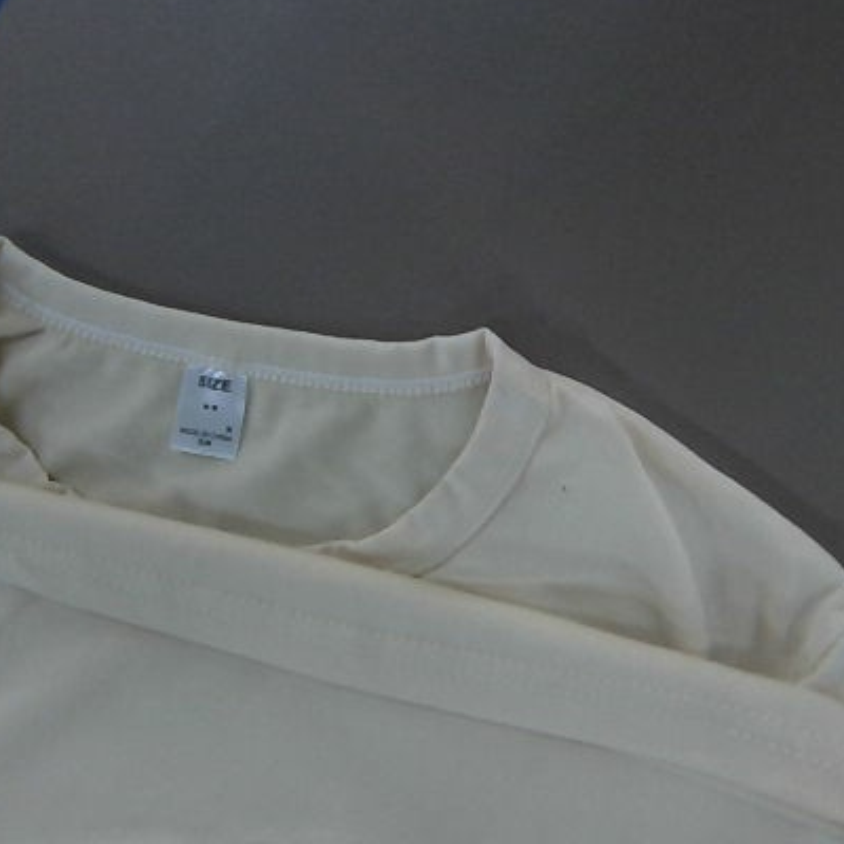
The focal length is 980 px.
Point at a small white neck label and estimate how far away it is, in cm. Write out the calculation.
Position in the image: (212, 401)
Edges: (202, 455), (217, 369)
Apparent size = sqrt((217 - 202)^2 + (455 - 369)^2) = 87 px
Real size: about 2.7 cm
Depth = focal length * real size / apparent size = 980 * 2.7 / 87 = 30.4 cm
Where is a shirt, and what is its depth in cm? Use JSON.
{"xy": [169, 574], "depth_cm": 29.3}
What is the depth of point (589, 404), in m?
0.28
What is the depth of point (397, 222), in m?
0.29
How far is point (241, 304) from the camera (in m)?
0.29
